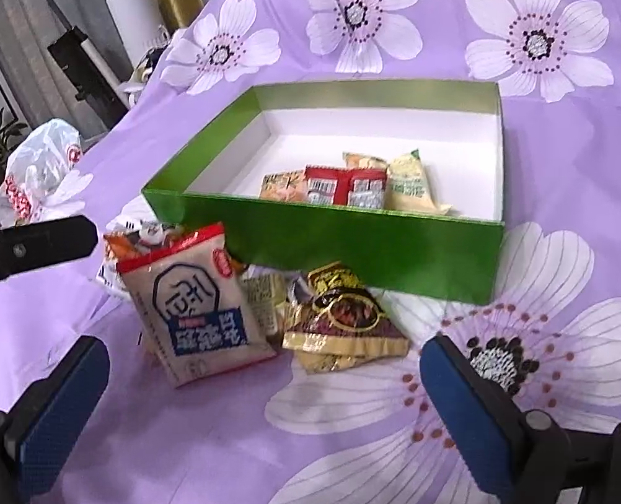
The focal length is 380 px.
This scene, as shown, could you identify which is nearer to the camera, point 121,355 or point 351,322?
point 351,322

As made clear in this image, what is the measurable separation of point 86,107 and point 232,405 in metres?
1.954

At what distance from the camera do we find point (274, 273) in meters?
0.266

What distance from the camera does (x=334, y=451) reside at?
0.598ft

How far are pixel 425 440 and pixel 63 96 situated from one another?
2.200 meters

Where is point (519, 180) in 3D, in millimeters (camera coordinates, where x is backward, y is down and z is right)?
(-298, -60, 187)

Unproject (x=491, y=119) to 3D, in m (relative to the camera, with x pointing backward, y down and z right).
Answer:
(-0.322, -0.124, 0.177)

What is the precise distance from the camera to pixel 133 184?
43.6cm

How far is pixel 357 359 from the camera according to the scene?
20.9 cm

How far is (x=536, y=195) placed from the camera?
11.05 inches

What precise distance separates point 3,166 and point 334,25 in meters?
2.165

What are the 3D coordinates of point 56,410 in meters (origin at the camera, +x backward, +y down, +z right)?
(-0.069, 0.039, -0.058)

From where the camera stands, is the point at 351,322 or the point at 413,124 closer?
the point at 351,322

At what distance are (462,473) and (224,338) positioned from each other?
15.6 cm

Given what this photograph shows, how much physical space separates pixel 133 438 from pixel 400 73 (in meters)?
0.581

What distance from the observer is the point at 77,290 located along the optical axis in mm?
314

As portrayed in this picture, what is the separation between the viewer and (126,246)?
0.251 metres

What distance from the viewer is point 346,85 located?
1.178 feet

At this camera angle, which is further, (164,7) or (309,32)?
(164,7)

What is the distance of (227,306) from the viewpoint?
218 mm

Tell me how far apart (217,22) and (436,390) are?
78.3 cm

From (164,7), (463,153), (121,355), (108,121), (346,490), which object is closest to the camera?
(346,490)

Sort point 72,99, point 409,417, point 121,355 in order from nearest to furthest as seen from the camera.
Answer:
1. point 409,417
2. point 121,355
3. point 72,99
